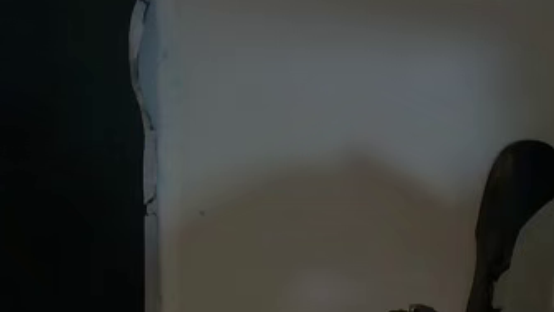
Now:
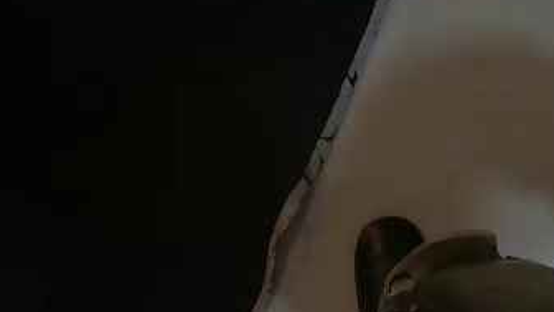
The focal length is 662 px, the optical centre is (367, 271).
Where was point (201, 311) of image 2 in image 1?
[103, 211]
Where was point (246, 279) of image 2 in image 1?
[135, 165]
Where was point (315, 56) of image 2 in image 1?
out of view
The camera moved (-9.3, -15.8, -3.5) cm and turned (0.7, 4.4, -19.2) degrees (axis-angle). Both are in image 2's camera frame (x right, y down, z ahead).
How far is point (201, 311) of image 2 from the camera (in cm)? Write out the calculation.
In image 1: (103, 211)
Lens distortion: small
Without the rotation = (103, 211) rotated by (-0.7, -4.4, 19.2) degrees = (78, 123)
Disparity in y = 123 - 311 = -188 px
Pixels from centre = 123 - 271 = -148 px
Depth = (focal length * move down - pixels from centre * move ahead) / disparity = (662 * (-15.8) - (-148) * (-3.5)) / (-188) = (-10459.6 - 518) / (-188) = -10977.6 / (-188) = 58.4 cm
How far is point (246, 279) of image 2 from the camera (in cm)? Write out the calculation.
In image 1: (135, 165)
Lens distortion: small
Without the rotation = (135, 165) rotated by (-0.7, -4.4, 19.2) degrees = (126, 90)
Disparity in y = 90 - 279 = -189 px
Pixels from centre = 90 - 271 = -181 px
Depth = (focal length * move down - pixels from centre * move ahead) / disparity = (662 * (-15.8) - (-181) * (-3.5)) / (-189) = (-10459.6 - 633.5) / (-189) = -11093.1 / (-189) = 58.7 cm
